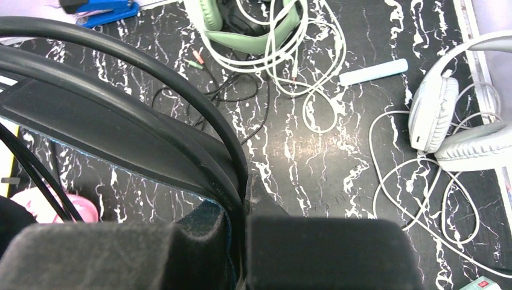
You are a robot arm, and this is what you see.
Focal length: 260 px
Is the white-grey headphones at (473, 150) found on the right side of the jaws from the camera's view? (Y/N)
Y
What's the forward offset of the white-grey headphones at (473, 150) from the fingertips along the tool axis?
The white-grey headphones at (473, 150) is 15.1 cm ahead.
